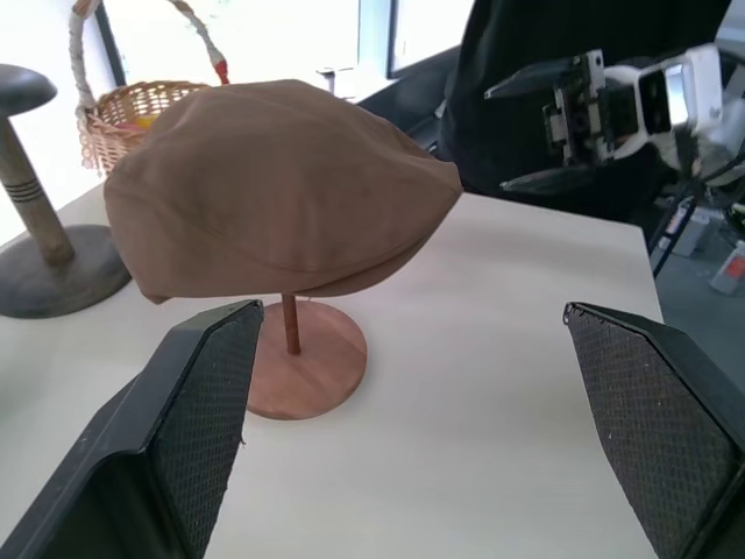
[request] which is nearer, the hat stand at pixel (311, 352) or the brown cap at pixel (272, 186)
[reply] Going with the brown cap.
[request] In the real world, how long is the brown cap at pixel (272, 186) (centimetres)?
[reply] Around 21.9 centimetres long.
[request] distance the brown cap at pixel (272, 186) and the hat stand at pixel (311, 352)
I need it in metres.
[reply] I get 0.209 metres.
